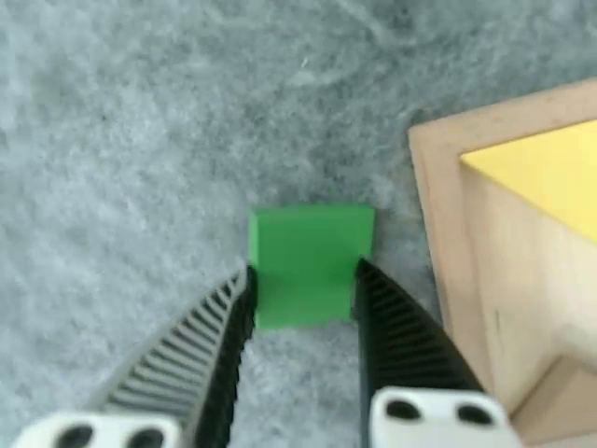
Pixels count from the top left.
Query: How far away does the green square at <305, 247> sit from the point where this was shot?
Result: ~109 millimeters
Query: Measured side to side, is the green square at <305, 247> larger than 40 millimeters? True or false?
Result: false
